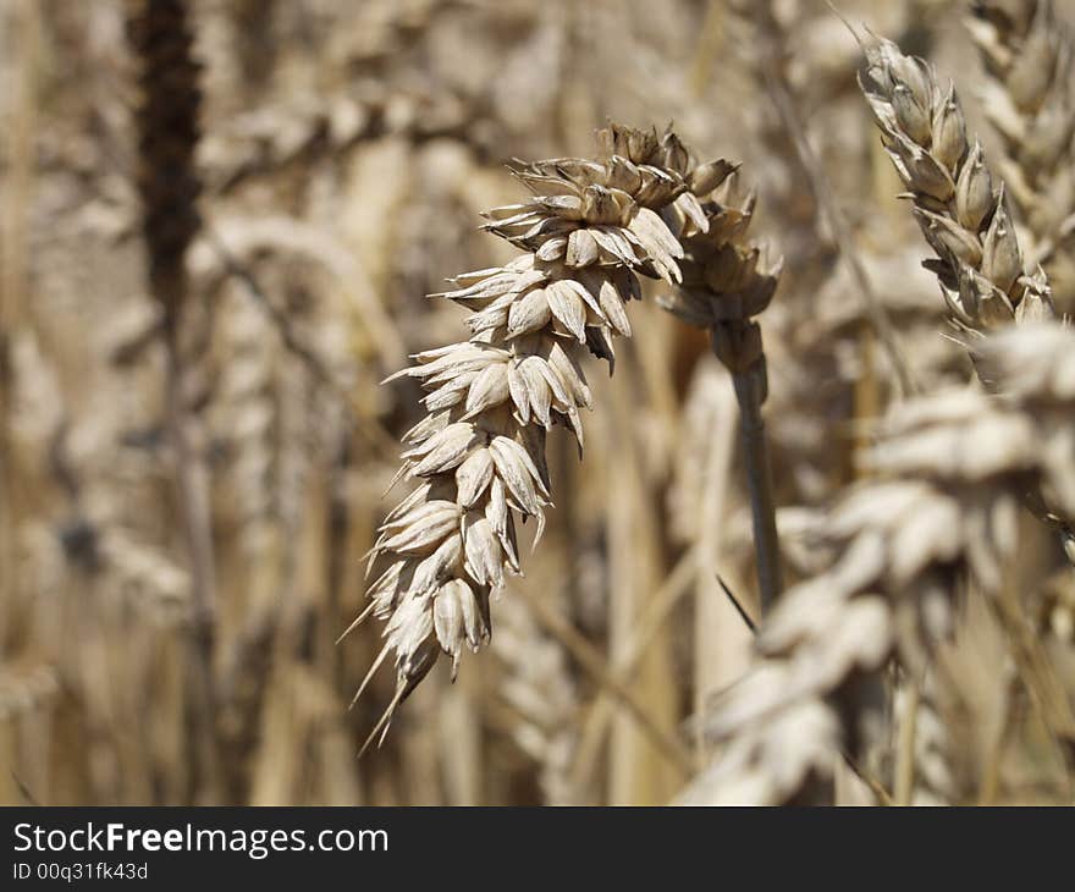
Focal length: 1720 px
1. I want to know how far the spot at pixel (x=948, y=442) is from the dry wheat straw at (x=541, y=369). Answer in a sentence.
Going straight from the spot at pixel (x=948, y=442) to the dry wheat straw at (x=541, y=369) covers 6.1 centimeters.
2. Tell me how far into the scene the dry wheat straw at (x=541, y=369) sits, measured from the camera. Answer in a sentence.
In this image, the depth of the dry wheat straw at (x=541, y=369) is roughly 19.7 centimeters.
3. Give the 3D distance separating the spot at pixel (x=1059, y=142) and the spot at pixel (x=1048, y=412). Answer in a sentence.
The spot at pixel (x=1059, y=142) and the spot at pixel (x=1048, y=412) sit about 12.6 centimeters from each other.
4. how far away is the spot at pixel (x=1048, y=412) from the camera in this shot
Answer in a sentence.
Looking through the camera, the spot at pixel (x=1048, y=412) is about 14.9 centimeters away.
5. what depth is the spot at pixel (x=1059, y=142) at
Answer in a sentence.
The spot at pixel (x=1059, y=142) has a depth from the camera of 26.1 centimeters.
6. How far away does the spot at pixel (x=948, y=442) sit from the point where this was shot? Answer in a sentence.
Measured from the camera, the spot at pixel (x=948, y=442) is 14.7 centimeters away.
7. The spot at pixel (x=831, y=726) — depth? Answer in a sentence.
The z-distance from the camera to the spot at pixel (x=831, y=726) is 14.4 centimeters.
